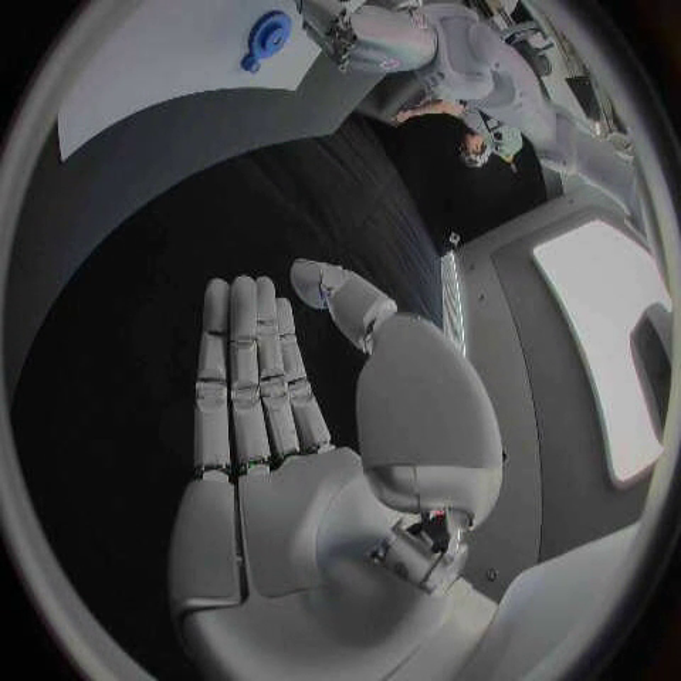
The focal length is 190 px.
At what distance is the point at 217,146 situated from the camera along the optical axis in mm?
232
